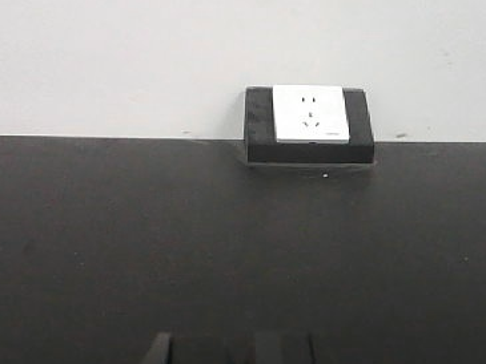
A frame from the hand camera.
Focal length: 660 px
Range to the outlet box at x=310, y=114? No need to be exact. 76 centimeters.
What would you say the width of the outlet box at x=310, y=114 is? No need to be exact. 8 centimeters.
